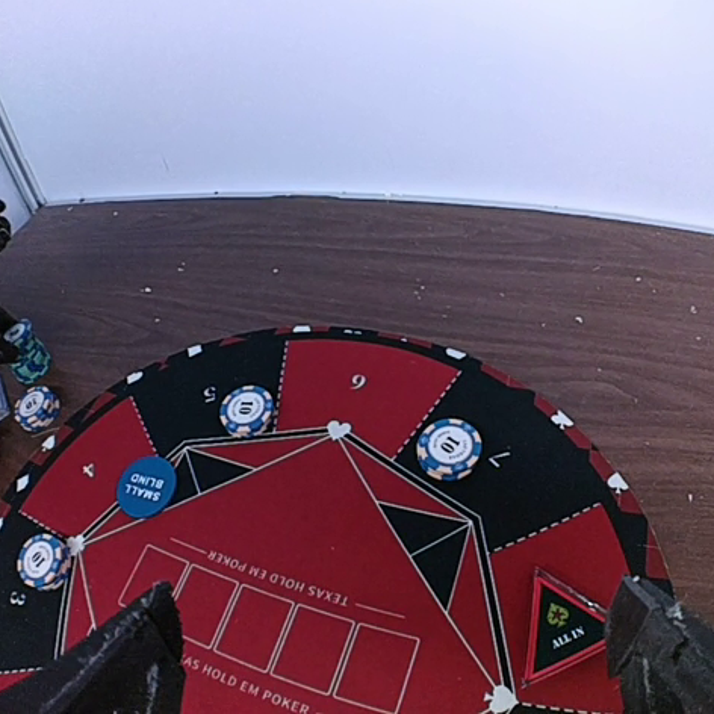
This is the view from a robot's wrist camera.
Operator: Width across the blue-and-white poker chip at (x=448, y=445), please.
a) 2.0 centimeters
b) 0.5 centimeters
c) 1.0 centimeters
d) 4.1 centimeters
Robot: d)
